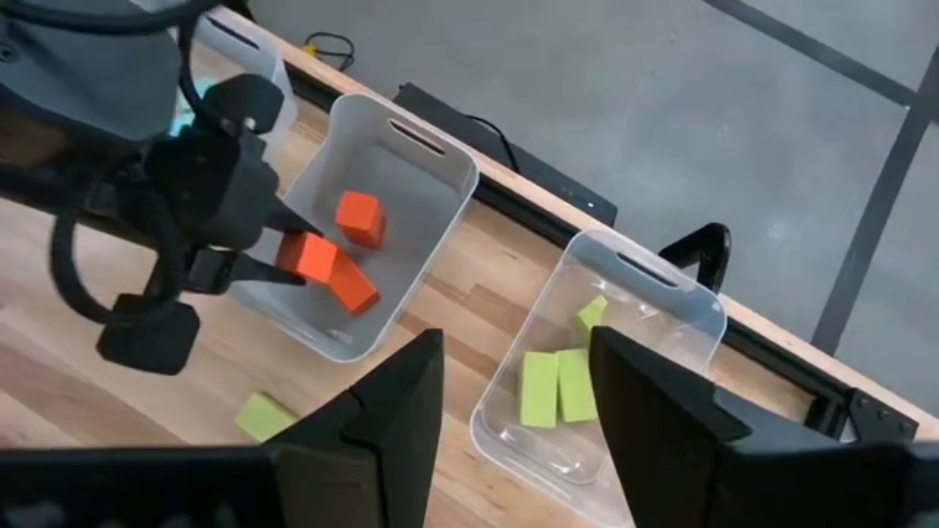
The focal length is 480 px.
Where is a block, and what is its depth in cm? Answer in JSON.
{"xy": [539, 361], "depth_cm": 40.8}
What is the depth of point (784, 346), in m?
0.444
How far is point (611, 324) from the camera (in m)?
0.451
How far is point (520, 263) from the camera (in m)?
0.461
